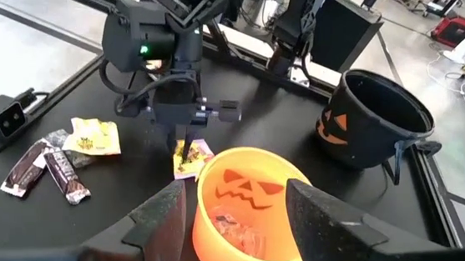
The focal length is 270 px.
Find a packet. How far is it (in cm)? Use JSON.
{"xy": [93, 138], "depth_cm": 40.8}
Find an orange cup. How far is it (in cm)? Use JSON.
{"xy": [244, 178], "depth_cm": 37.6}
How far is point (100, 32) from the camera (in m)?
2.044
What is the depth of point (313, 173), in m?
0.510
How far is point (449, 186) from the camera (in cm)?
196.8
